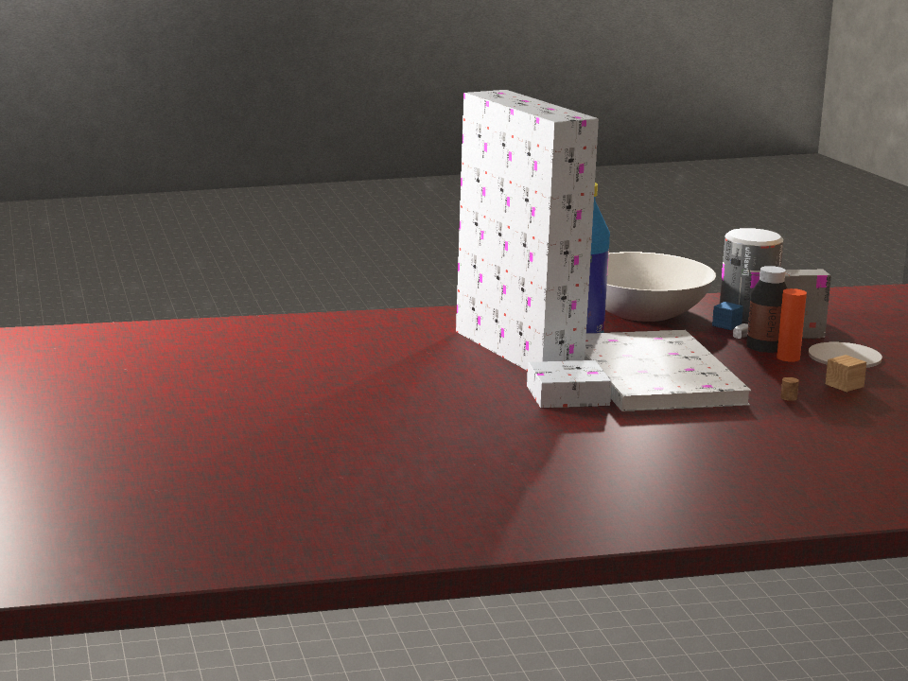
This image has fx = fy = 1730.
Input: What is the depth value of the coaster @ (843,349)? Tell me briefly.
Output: It's about 2.12 metres away.
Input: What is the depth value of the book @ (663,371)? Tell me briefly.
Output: It's about 1.98 metres away.
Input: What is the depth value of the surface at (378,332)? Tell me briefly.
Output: It's about 2.14 metres away.
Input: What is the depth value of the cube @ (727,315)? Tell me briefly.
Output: It's about 2.19 metres away.
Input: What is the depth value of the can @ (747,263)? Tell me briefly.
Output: It's about 2.19 metres away.
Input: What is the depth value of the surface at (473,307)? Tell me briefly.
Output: It's about 2.10 metres away.
